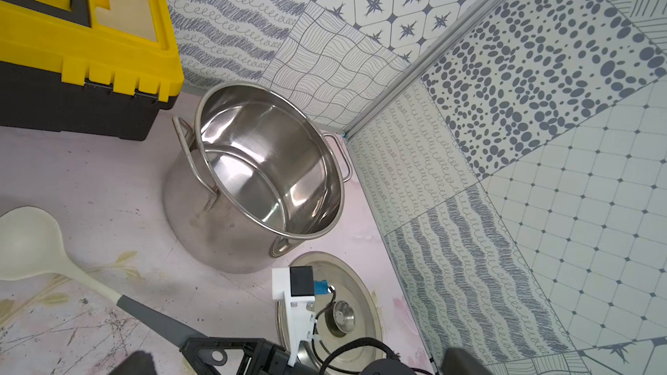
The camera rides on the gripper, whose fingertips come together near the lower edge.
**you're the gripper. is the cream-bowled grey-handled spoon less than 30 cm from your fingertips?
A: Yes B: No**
B

